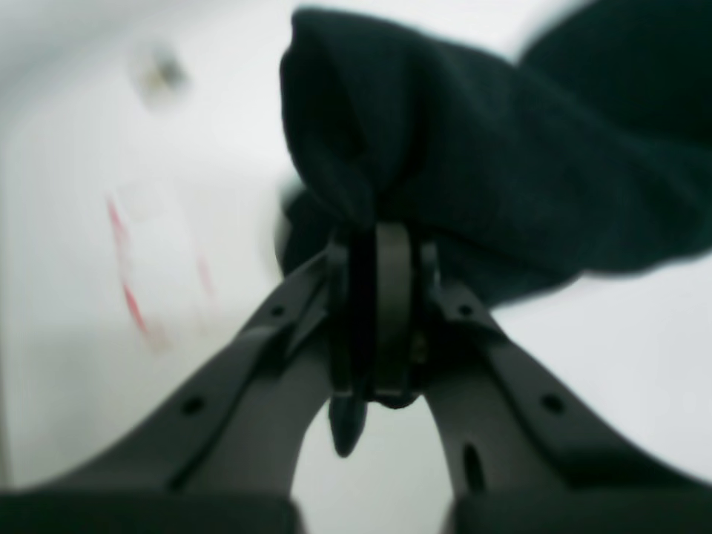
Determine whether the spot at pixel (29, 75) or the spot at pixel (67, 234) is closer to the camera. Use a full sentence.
From the camera's viewpoint, the closer of the spot at pixel (29, 75) and the spot at pixel (67, 234) is the spot at pixel (67, 234).
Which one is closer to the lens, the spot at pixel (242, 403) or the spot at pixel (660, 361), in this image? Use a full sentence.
Measured from the camera, the closer of the spot at pixel (242, 403) and the spot at pixel (660, 361) is the spot at pixel (242, 403).
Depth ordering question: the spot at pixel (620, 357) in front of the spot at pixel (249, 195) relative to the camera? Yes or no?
Yes
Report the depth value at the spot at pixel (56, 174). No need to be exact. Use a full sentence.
From the viewpoint of this photo, the spot at pixel (56, 174) is 18 inches away.
